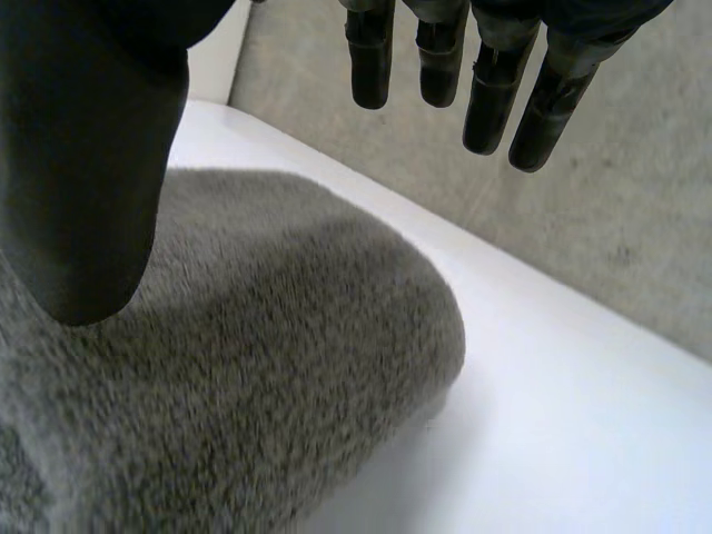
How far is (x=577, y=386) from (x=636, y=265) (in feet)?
0.81

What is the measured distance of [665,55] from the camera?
51.5cm

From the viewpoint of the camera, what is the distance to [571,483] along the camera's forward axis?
31.1 cm

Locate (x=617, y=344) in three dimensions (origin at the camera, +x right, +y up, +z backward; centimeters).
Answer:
(30.7, -9.3, -50.1)

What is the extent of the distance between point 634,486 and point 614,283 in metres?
0.32

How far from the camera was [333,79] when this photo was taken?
0.78 metres

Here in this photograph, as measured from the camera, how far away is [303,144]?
2.713 feet

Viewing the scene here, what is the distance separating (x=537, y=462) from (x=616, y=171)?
16.18 inches

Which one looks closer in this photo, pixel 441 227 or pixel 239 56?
pixel 441 227

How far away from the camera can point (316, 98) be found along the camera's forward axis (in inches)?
31.70

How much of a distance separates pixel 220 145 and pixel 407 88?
311mm

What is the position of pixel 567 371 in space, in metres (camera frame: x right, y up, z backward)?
(0.210, -0.105, -0.424)

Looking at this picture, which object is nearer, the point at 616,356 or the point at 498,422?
the point at 498,422

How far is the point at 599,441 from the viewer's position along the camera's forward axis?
0.35 metres

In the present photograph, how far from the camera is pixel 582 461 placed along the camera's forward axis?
33.1 centimetres

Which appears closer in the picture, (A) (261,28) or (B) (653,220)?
(B) (653,220)

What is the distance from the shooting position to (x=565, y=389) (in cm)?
39.8
